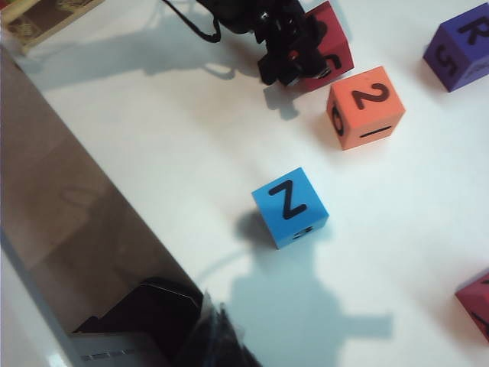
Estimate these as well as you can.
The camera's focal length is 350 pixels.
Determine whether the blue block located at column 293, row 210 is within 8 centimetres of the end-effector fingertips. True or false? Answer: false
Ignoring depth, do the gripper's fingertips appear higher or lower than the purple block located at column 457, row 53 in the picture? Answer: lower
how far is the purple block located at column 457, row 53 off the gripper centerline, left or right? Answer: right 19.7 centimetres
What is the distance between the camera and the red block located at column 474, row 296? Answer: roughly 27.5 centimetres
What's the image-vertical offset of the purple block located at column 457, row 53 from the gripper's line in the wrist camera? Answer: up 1.5 centimetres
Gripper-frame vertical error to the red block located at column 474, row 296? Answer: down 13.8 centimetres
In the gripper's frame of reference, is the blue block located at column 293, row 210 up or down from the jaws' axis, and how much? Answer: down 9.2 centimetres
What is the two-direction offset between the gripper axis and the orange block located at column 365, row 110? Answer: right 10.8 centimetres, down 2.6 centimetres
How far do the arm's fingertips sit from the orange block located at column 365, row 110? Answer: roughly 26.4 centimetres
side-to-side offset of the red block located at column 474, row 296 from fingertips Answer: right 18.4 centimetres
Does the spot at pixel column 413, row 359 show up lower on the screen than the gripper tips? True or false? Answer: true
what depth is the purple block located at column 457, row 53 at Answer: roughly 32.5 centimetres
